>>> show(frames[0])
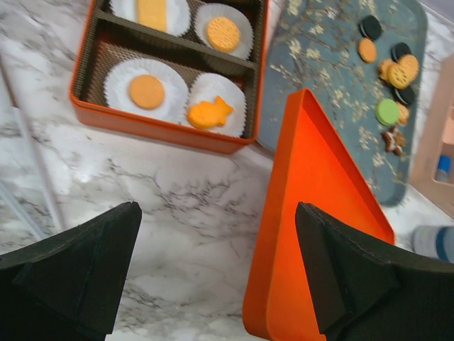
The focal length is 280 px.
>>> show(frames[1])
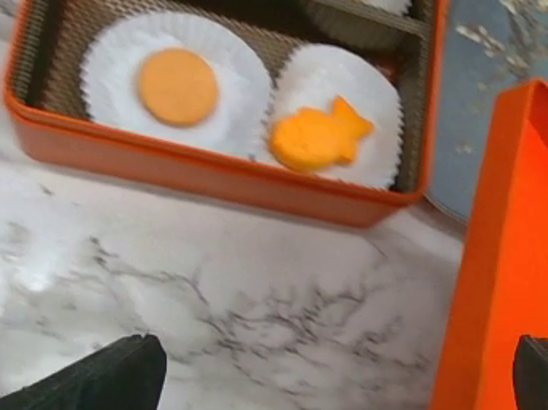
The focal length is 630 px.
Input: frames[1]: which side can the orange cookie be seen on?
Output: Left.
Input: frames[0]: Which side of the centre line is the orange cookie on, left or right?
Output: Left.
